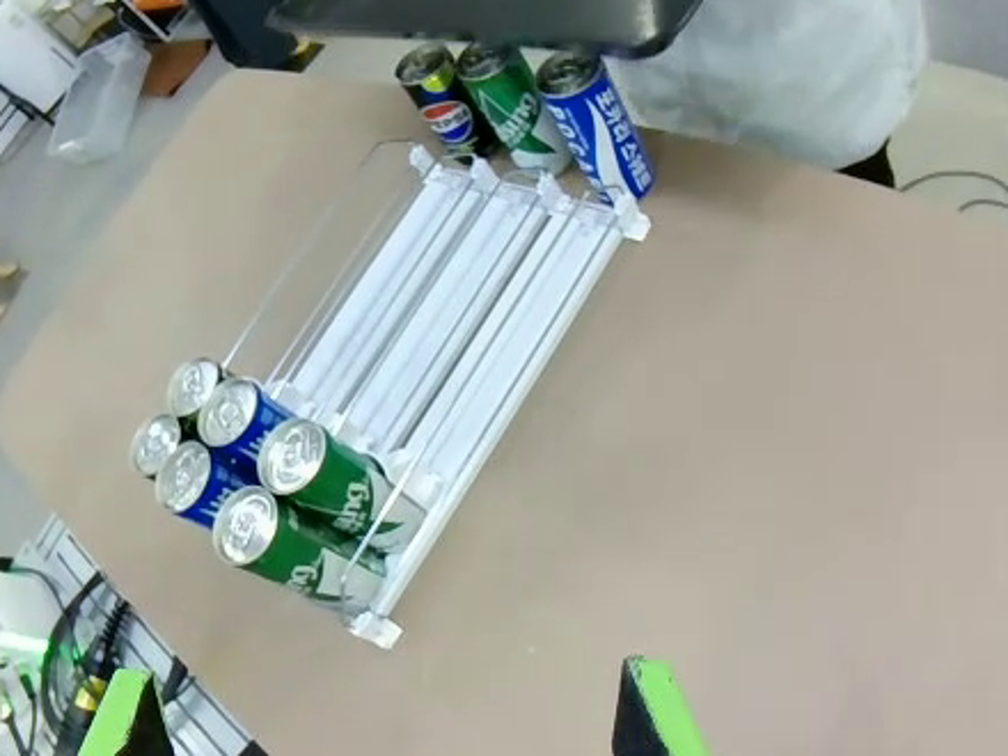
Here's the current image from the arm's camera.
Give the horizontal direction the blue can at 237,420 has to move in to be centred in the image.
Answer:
right
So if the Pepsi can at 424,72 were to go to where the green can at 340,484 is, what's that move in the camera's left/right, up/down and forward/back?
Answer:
56 millimetres to the left, 331 millimetres down, 142 millimetres back
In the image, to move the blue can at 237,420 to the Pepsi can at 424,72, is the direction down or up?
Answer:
up
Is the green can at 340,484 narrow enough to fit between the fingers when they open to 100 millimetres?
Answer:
yes
